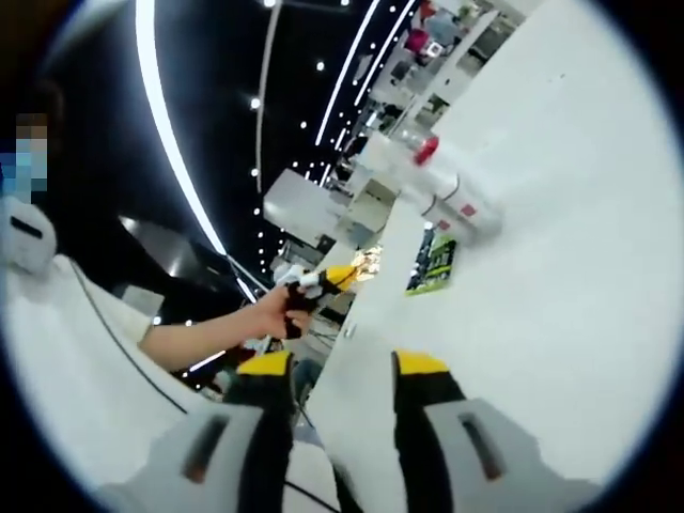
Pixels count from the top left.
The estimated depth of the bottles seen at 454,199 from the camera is 0.212 m.
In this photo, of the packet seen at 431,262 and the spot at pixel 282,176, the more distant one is the spot at pixel 282,176.
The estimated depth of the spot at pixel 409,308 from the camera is 0.336 m.
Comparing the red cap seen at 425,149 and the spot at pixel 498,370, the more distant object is the red cap seen at 425,149.
